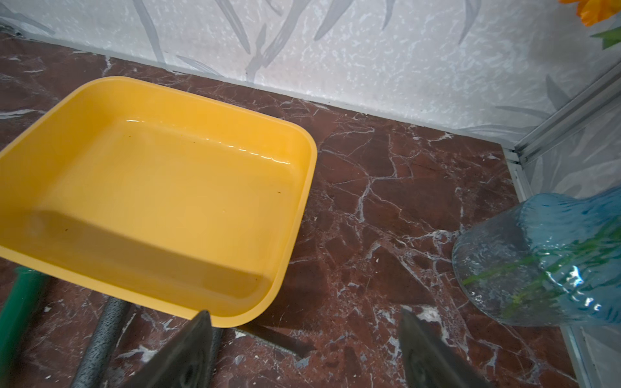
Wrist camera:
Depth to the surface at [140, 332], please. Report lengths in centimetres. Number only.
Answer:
24.6
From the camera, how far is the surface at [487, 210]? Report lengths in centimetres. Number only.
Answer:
36.6
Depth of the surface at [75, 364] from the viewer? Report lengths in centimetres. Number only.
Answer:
22.8
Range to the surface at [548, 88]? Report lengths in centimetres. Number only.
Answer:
38.5
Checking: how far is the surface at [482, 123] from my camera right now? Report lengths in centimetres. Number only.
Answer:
45.8
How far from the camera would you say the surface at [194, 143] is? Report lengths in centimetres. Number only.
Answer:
36.2
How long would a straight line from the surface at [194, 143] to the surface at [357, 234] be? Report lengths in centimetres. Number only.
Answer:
29.7
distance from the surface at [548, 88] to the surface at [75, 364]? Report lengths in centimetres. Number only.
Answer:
77.1
